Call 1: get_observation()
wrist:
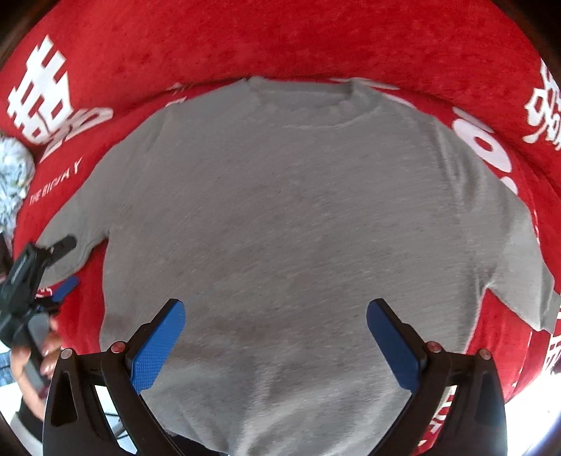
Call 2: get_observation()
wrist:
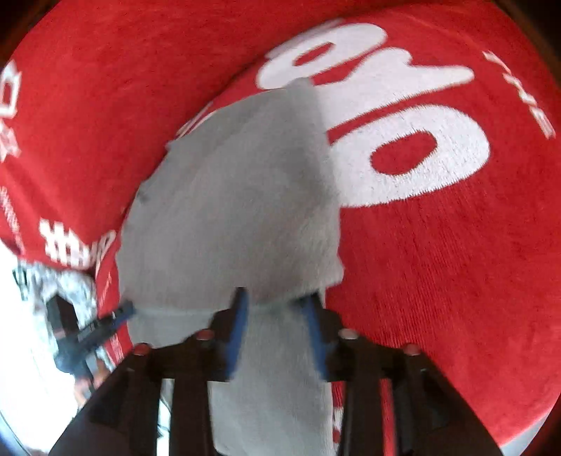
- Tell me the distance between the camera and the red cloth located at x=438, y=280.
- approx. 85 mm
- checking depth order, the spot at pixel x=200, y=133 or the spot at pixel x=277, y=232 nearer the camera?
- the spot at pixel x=277, y=232
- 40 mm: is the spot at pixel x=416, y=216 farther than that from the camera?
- yes
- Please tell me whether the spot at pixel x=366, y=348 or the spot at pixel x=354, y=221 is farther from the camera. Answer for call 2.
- the spot at pixel x=354, y=221
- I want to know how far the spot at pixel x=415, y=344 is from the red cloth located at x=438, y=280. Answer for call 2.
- approx. 40 mm
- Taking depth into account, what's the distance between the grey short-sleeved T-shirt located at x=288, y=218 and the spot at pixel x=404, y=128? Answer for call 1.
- approx. 156 mm
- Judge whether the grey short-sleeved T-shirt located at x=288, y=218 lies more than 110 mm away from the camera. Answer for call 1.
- yes
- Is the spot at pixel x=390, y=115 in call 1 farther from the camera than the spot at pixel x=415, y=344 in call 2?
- yes
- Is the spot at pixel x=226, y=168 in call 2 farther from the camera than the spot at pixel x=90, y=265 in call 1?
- no
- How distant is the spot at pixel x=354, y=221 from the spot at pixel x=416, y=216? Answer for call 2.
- approx. 36 mm
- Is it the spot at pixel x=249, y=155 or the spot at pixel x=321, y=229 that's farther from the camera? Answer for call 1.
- the spot at pixel x=249, y=155
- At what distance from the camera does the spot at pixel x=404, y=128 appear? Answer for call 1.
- approx. 169 mm
